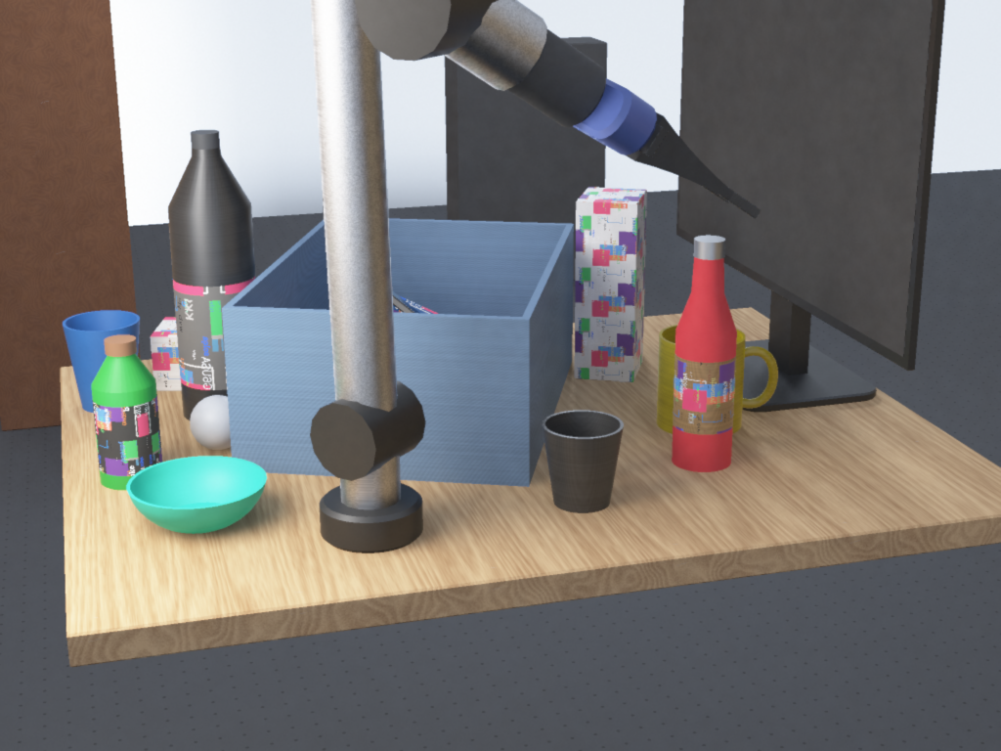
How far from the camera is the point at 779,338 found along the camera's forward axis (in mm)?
1809

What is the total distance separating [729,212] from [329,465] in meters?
0.73

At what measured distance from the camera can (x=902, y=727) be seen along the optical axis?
8.418 ft

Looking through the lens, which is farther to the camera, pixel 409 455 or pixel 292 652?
pixel 292 652

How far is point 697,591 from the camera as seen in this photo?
9.978 feet

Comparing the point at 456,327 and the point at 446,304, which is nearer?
the point at 456,327

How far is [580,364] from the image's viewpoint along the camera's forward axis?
181.3 cm

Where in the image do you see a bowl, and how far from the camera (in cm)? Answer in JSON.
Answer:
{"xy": [196, 491], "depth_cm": 147.5}

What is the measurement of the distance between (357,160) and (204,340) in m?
0.44

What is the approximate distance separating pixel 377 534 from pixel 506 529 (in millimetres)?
127

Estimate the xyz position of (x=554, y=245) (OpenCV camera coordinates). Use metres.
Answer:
(0.064, -0.153, 1.836)

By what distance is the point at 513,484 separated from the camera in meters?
1.51

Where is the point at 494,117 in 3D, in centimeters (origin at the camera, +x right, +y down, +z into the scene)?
(-2.0, -83.0, 499.5)

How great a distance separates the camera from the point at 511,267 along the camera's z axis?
1852mm

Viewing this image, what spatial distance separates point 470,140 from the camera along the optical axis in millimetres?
4997

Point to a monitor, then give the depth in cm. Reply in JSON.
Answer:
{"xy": [816, 172], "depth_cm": 166.0}

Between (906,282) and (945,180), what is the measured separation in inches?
219.60

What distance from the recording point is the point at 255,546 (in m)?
1.39

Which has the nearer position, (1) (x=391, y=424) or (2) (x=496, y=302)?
(1) (x=391, y=424)
